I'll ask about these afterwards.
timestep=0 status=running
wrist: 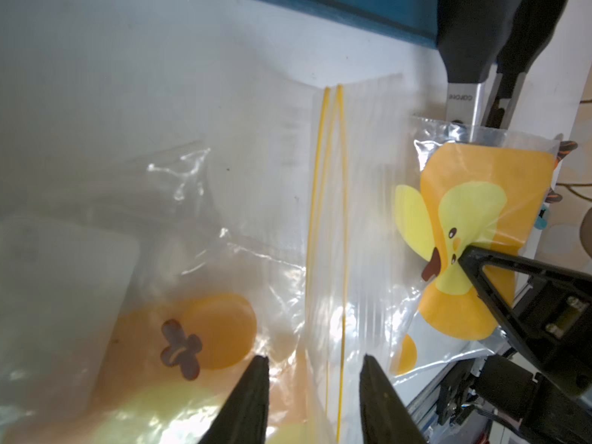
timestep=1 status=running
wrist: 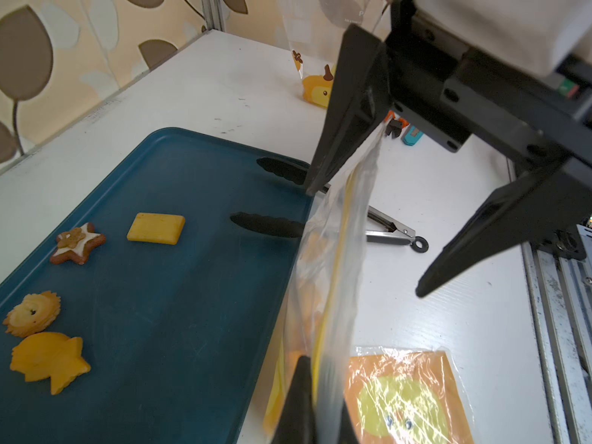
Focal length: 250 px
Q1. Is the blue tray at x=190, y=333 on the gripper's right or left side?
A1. Left.

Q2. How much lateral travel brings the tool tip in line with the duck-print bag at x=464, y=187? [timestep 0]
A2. 9.6 cm right.

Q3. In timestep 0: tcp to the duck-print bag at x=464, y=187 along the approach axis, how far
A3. 9.2 cm.

